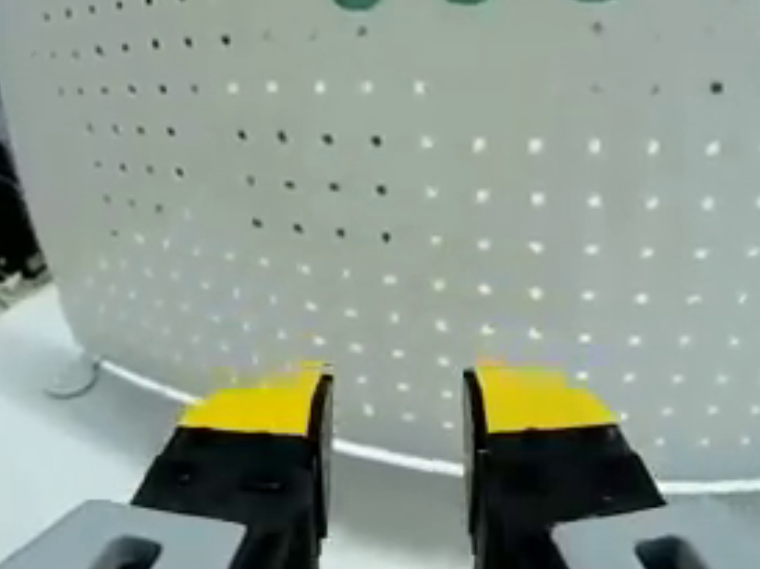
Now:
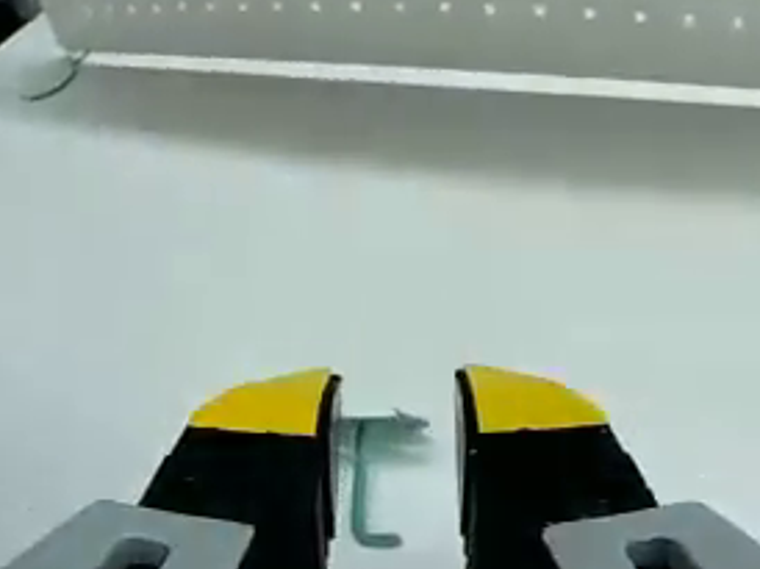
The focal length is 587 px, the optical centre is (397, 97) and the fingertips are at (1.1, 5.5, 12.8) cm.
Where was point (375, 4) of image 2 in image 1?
[375, 348]
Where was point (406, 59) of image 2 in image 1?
[406, 442]
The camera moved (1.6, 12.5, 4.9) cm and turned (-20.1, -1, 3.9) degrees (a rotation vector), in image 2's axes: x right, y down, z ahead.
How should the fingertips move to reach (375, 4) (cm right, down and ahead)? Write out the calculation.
Match in image 1: (375, 348)
Lens distortion: too large to triangulate
Depth by eye ≈ 32.1 cm
Right of the camera = (x - centre x) × depth / focal length = (375 - 397) × 32.1 / 587 = -1.2 cm
Down from the camera = (y - centre y) × depth / focal length = (4 - 97) × 32.1 / 587 = -5.1 cm
From the fingertips = (right, down, depth) - fingertips = (-1.2, -5.1, 32.1) - (1.1, 5.5, 12.8) = (-2.3, -10.6, 19.3) cm
Would the fingertips close on that exact spot? no
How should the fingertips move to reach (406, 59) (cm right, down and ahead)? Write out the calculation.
Match in image 1: (406, 442)
Lens distortion: too large to triangulate
Depth by eye ≈ 33.6 cm
Right of the camera = (x - centre x) × depth / focal length = (406 - 397) × 33.6 / 587 = 0.5 cm
Down from the camera = (y - centre y) × depth / focal length = (59 - 97) × 33.6 / 587 = -2.2 cm
From the fingertips = (right, down, depth) - fingertips = (0.5, -2.2, 33.6) - (1.1, 5.5, 12.8) = (-0.6, -7.7, 20.8) cm
Would the fingertips close on that exact spot? no
